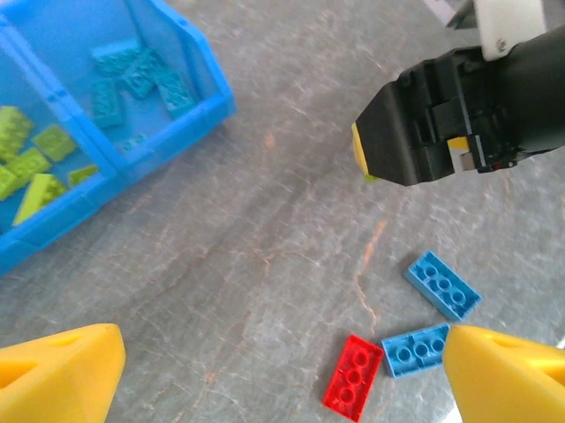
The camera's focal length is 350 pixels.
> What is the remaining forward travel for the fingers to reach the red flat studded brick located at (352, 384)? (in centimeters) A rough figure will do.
13 cm
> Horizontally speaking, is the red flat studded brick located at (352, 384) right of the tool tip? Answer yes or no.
Yes
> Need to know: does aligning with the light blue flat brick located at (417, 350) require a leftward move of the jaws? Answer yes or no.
No
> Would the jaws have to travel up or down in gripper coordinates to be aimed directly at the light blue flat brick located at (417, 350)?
Down
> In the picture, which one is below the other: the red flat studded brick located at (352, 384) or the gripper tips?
The red flat studded brick located at (352, 384)
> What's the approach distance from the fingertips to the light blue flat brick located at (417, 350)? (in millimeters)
157 mm
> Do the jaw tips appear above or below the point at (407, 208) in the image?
Below
